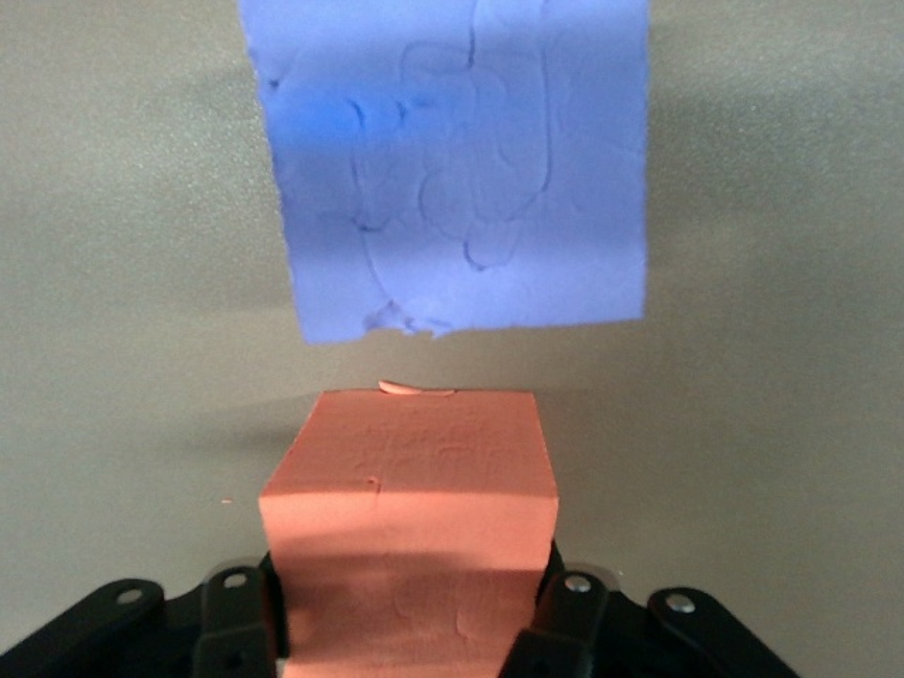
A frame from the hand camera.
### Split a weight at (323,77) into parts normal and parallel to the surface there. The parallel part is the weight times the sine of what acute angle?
roughly 4°

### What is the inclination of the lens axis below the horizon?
roughly 71°

